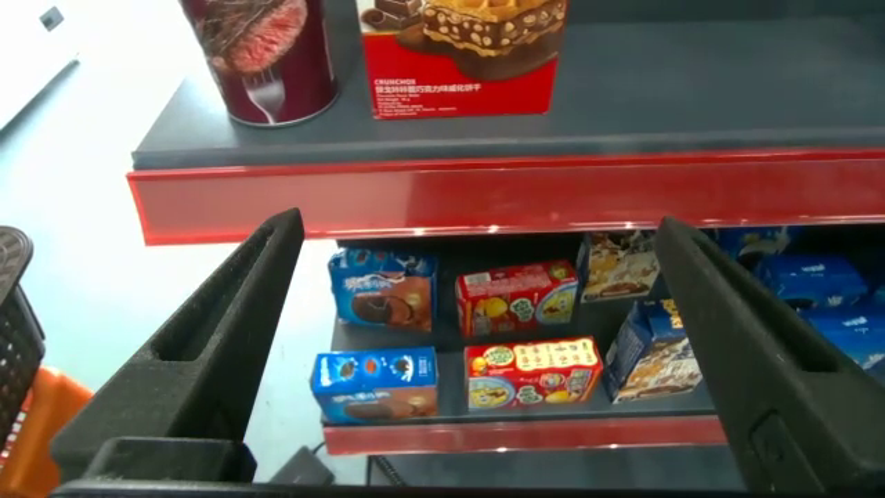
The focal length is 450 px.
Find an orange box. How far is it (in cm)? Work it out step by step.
Position in the image: (523, 374)
Endpoints: (467, 378), (601, 368)
Span in pixels = √((601 - 467)² + (378 - 368)²) = 134 px
True span ≈ 14.8 cm
Depth = focal length · true span / span in pixels = 450 · 14.8 / 134 = 49.7 cm
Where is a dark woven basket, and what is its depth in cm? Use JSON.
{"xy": [20, 327], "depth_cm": 28.6}
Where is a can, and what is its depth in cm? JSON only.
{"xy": [259, 35], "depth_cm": 21.2}
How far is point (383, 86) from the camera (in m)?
0.230
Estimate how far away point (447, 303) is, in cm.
62.8
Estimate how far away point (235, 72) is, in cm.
22.4
